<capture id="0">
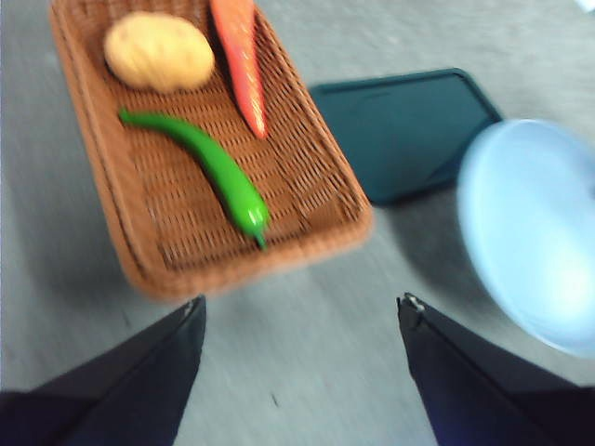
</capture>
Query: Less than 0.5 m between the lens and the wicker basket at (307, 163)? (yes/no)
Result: Yes
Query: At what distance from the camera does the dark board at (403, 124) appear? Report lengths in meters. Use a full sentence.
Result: The photo places the dark board at (403, 124) at a depth of 0.508 m.
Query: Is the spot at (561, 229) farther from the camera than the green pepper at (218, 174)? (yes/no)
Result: Yes
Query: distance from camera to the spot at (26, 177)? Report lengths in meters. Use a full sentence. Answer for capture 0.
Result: Seen from the camera, the spot at (26, 177) lies at a depth of 0.342 m.
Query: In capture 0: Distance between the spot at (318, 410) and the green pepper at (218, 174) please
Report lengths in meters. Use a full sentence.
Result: As the crow flies, the spot at (318, 410) to the green pepper at (218, 174) is 0.203 m.
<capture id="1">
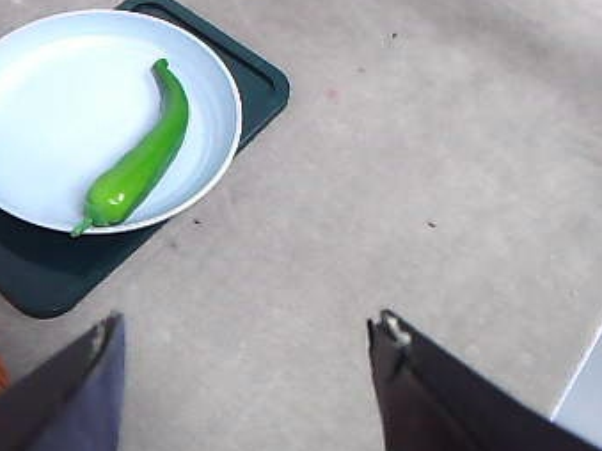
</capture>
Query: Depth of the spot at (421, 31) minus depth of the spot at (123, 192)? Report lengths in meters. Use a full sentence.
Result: The spot at (421, 31) sits deeper in the scene than the spot at (123, 192), by 0.161 m.
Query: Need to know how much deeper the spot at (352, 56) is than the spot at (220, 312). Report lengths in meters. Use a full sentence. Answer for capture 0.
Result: Depth-wise, the spot at (352, 56) exceeds the spot at (220, 312) by 0.213 m.
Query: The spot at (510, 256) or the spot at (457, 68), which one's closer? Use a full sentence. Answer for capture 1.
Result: Between the spot at (457, 68) and the spot at (510, 256), the one closer to the camera is the spot at (510, 256).
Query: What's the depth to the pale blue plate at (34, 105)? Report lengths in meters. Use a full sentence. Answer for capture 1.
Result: Relative to the camera, the pale blue plate at (34, 105) sits at a depth of 0.586 m.
